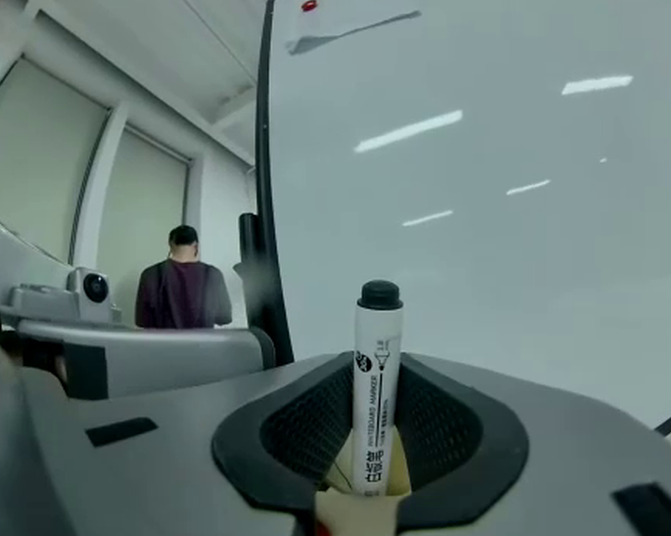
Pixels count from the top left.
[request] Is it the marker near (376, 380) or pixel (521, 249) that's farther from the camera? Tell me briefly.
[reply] That would be pixel (521, 249).
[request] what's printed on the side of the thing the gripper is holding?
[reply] it has black lettering running up its side, including some chinese characters.
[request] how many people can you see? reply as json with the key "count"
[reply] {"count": 1}
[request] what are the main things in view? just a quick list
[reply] whiteboard, marker, gripper, person, camera-like device
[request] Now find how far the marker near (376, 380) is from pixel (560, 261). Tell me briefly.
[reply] Roughly 186 mm in a straight line.
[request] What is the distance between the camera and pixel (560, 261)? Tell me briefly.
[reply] Roughly 144 mm.
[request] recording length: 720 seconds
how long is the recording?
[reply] 720 seconds
